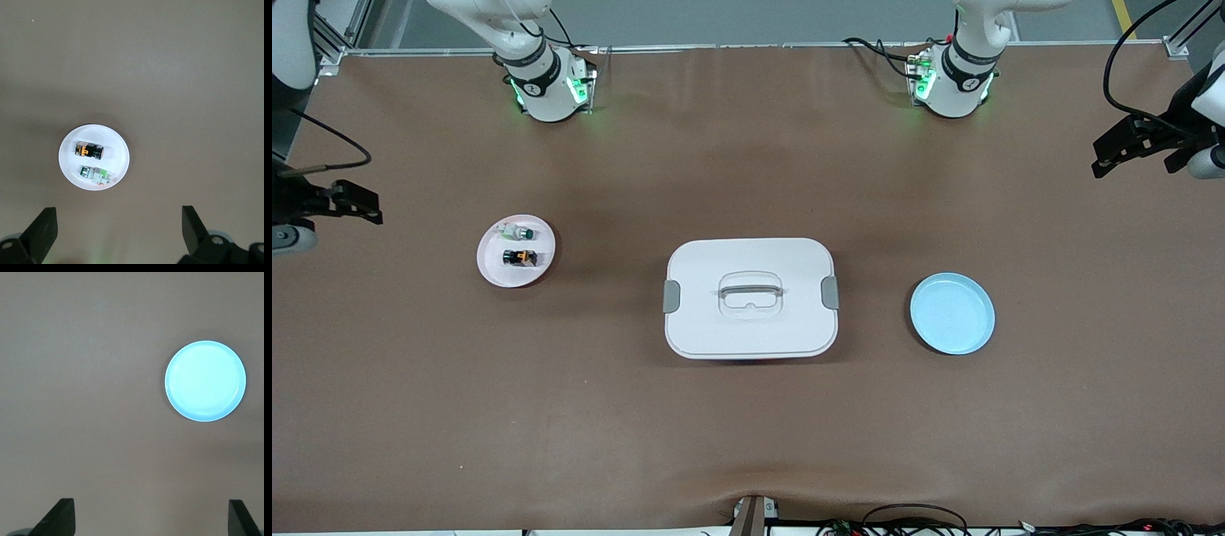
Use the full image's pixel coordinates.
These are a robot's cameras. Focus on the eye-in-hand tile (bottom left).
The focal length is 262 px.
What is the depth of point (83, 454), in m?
0.67
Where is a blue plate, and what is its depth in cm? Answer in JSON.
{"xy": [205, 381], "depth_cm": 61.3}
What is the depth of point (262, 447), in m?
0.64
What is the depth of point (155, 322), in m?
0.61
